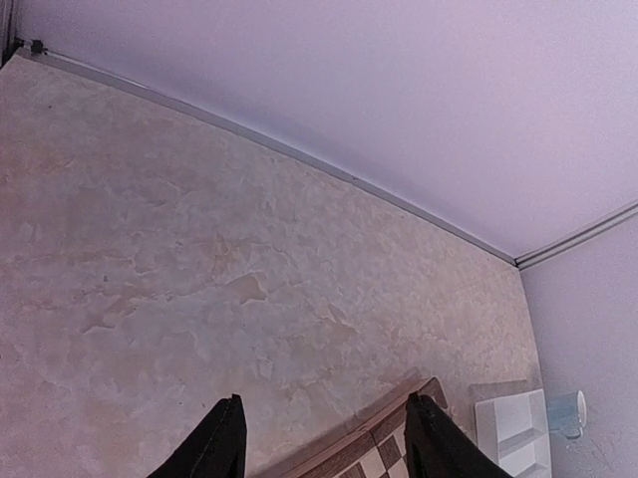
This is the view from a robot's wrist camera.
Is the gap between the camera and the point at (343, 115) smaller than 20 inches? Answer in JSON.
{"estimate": true}
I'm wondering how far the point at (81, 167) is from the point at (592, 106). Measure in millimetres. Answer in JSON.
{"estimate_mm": 673}
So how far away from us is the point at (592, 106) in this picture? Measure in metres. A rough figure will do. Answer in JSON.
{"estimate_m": 0.40}
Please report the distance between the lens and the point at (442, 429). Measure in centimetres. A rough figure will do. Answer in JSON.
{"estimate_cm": 7}
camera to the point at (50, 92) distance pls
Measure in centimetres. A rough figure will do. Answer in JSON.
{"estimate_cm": 27}
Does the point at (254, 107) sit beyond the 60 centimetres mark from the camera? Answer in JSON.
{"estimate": false}
